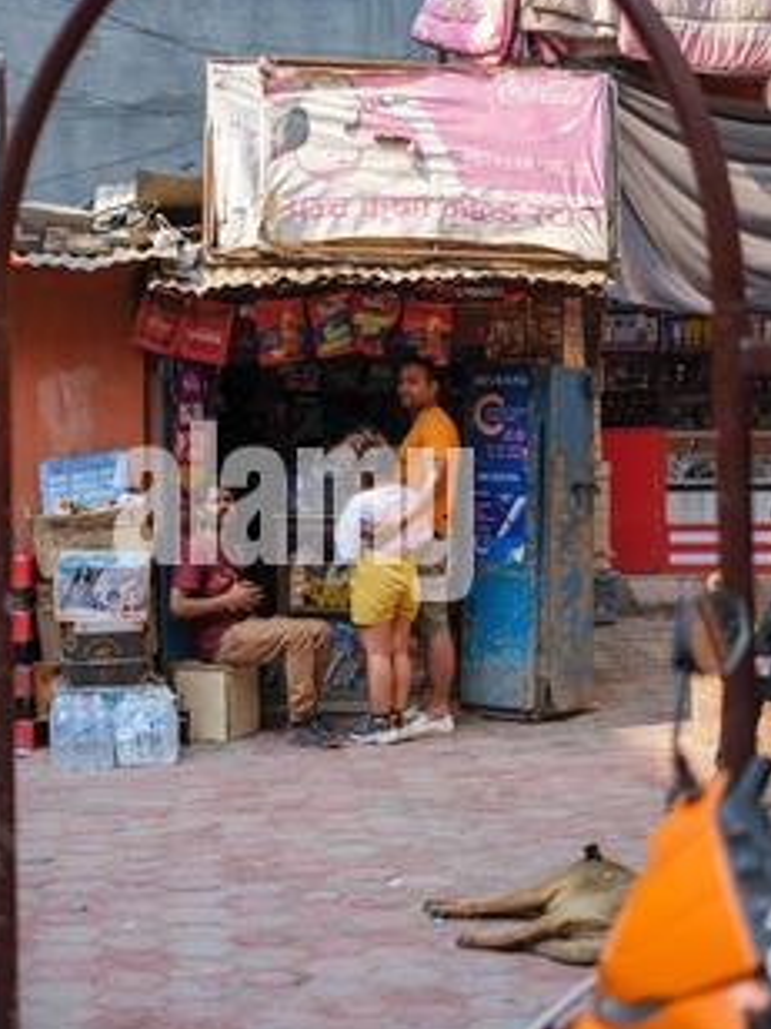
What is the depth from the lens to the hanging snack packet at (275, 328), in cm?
1025.8
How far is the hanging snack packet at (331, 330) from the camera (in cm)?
1028.9
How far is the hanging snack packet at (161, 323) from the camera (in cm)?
1036.7
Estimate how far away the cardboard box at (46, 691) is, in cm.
1002.3
